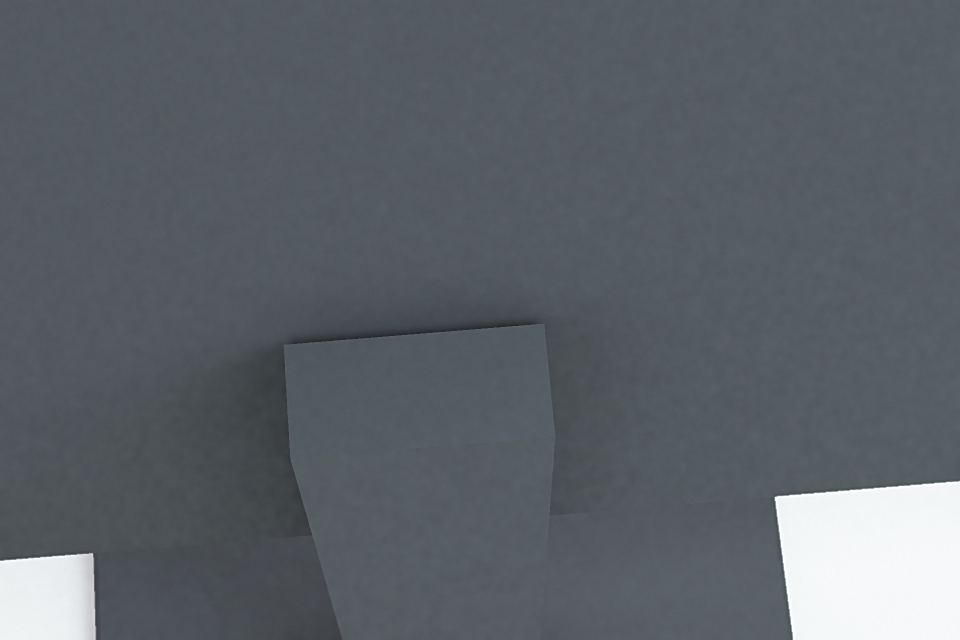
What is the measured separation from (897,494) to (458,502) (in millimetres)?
282

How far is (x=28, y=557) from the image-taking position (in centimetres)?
65.3

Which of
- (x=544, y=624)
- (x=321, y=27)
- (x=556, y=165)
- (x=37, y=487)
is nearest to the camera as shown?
(x=321, y=27)

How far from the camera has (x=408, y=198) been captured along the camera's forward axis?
17.30 inches

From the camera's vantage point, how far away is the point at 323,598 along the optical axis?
0.761 metres

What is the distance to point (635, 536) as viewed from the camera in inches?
30.21

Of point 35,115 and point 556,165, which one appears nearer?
point 35,115

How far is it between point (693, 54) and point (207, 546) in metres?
0.411

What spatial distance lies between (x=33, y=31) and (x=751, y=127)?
129mm

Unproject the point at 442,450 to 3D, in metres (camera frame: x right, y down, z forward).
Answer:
(-0.008, 0.027, 0.499)

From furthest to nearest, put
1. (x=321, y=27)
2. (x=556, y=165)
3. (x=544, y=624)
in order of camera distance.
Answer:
(x=544, y=624)
(x=556, y=165)
(x=321, y=27)

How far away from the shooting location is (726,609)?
0.759 metres

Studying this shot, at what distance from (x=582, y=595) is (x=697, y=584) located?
0.037 metres

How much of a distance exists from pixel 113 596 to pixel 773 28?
1.416 feet

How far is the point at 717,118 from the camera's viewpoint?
16.43 inches

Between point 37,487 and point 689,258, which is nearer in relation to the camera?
point 689,258

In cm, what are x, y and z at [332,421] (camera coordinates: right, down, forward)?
(-3.1, 2.1, 49.8)

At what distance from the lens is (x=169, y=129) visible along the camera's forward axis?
403mm

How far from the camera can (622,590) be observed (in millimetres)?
761

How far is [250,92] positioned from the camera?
392 millimetres

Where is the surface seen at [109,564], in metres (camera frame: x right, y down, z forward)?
(-0.118, 0.078, 0.765)

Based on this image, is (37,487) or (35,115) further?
(37,487)

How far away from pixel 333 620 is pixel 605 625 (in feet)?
0.282
